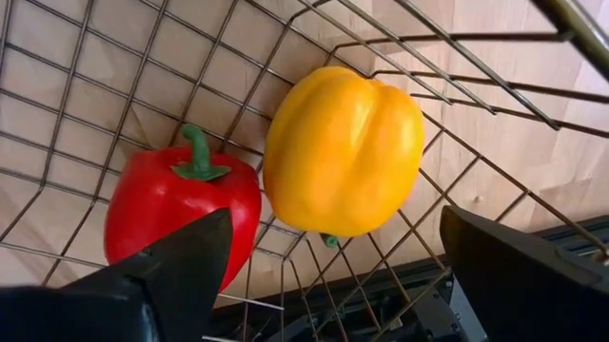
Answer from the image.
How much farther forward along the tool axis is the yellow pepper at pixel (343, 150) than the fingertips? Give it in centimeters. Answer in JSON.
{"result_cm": 3.2}

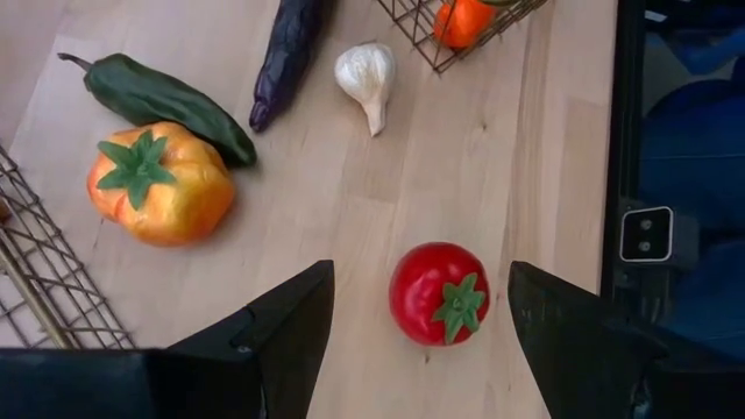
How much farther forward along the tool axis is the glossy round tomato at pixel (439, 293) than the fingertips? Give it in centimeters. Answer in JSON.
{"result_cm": 10.6}

